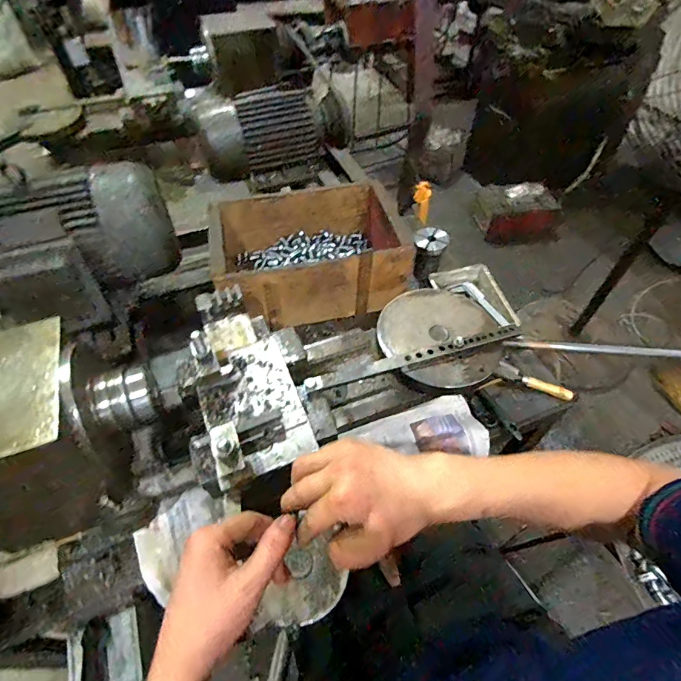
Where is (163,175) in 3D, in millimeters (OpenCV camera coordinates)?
(-507, -472, 1181)

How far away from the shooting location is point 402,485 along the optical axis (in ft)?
1.00

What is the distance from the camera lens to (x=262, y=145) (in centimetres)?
95.6

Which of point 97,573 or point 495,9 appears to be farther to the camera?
point 495,9

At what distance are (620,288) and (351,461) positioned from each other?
83.50 inches

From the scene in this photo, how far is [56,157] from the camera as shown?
1153 millimetres

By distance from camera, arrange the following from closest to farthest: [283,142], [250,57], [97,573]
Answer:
[97,573]
[283,142]
[250,57]

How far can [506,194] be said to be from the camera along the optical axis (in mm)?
2138

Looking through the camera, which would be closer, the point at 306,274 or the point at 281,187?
the point at 306,274

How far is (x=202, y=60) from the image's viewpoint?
1145 mm

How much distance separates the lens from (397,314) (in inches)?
26.16

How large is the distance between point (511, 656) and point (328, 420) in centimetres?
30.7

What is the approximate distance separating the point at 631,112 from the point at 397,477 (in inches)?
99.55

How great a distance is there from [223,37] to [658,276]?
6.577 ft

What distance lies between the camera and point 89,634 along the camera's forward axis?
0.55m

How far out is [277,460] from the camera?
1.508 ft

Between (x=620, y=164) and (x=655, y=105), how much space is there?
0.990ft

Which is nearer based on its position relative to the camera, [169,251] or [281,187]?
[169,251]

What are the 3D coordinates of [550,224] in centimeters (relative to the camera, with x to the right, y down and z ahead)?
(105.3, -58.2, 207.1)

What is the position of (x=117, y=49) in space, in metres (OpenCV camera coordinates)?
(-1.196, -1.563, 2.218)

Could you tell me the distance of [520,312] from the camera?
1.76 metres

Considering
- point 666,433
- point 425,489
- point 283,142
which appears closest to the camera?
point 425,489

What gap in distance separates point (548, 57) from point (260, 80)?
1.43 metres
